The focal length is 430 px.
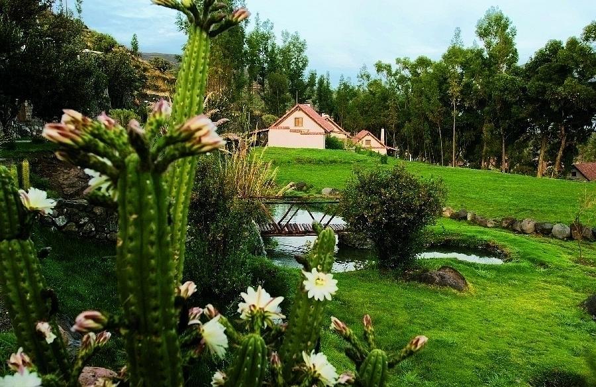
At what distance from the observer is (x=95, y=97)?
19.3 metres

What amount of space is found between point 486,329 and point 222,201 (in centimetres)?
424

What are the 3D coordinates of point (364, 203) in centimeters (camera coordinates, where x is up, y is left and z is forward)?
(-19, -125, 802)

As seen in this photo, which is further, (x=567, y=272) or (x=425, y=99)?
(x=425, y=99)

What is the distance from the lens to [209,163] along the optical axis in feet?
22.7

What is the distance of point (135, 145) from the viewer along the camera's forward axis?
0.72m

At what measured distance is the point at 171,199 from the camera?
1132 mm

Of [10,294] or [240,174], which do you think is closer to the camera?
[10,294]

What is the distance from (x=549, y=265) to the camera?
9.47 metres

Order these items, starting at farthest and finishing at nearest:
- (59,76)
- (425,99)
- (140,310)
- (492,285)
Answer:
(425,99)
(59,76)
(492,285)
(140,310)

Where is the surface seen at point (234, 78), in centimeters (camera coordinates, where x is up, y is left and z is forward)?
(1043, 574, 3884)

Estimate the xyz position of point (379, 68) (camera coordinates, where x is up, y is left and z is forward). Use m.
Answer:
(13.89, -9.03, 47.62)

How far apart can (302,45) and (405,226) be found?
51632 millimetres

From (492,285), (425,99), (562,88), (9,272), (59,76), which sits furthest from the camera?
(425,99)

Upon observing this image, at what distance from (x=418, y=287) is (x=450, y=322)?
4.25ft

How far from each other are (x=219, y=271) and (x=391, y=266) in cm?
356

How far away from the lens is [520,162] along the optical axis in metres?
43.8

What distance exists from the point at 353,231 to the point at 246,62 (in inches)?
1625

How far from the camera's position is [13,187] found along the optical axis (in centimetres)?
105

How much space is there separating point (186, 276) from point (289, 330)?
17.6 feet

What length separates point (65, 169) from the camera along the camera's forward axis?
32.6ft

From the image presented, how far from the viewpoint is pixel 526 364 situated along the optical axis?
5.00 metres

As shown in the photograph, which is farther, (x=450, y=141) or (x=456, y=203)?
(x=450, y=141)
